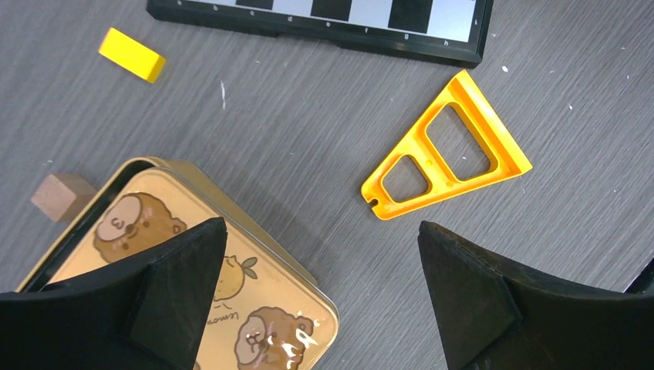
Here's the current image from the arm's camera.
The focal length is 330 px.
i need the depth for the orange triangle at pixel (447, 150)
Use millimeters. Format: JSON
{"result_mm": 281}
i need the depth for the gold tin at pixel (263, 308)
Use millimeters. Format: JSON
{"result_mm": 234}
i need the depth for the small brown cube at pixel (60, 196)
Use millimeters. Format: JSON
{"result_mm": 276}
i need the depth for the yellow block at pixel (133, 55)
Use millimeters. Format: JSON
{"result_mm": 286}
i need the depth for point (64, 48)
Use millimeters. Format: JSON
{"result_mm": 303}
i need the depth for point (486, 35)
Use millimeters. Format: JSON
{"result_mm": 261}
